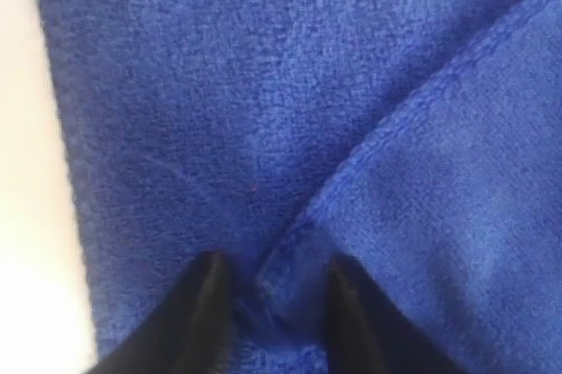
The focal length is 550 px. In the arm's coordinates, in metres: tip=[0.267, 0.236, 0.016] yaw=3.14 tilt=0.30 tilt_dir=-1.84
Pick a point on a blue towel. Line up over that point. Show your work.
Blue towel: at (233, 75)
Going straight down, the gripper lands at: (272, 294)
Gap right in the picture: about -0.009 m
Gap up in the picture: about 0.048 m
Picture right, in the arm's axes = (cos(yaw), sin(yaw)) = (cos(3.14), sin(3.14)) = (-1.000, 0.002)
Picture up, in the arm's axes = (-sin(yaw), cos(yaw)) = (-0.002, -1.000)
Move = gap right * picture right + gap up * picture up = -0.009 * (-1.000, 0.002) + 0.048 * (-0.002, -1.000) = (0.009, -0.048) m
Target = tip + move = (0.267, 0.236) + (0.009, -0.048) = (0.276, 0.188) m
Length of the move = sqrt(0.009^2 + (-0.048)^2) = 0.049 m
Lined up before the move (within 0.02 m)? 0.049 >= 0.02, so no
